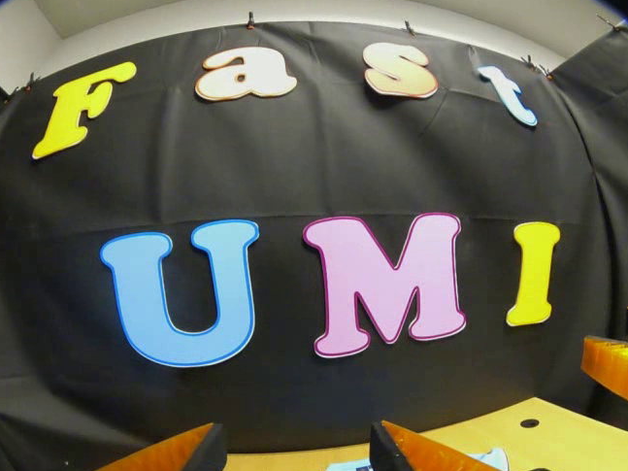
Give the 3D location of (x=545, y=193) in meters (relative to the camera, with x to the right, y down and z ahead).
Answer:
(0.631, -0.166, 0.683)

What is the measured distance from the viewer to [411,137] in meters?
0.676

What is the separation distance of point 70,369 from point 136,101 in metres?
0.744

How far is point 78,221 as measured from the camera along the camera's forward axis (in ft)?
1.791

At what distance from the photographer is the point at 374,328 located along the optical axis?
61.0 centimetres

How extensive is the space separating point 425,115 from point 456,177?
191mm

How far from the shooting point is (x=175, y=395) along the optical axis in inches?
21.32

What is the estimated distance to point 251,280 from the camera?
588 millimetres

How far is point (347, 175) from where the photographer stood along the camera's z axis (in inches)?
25.26

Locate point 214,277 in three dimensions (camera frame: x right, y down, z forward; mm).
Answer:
(-193, 87, 572)

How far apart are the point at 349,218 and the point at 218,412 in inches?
22.02

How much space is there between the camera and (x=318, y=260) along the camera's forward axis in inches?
23.93

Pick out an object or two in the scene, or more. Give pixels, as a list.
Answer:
- table (582, 455)

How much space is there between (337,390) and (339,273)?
0.296 metres

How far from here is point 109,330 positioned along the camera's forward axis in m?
0.526
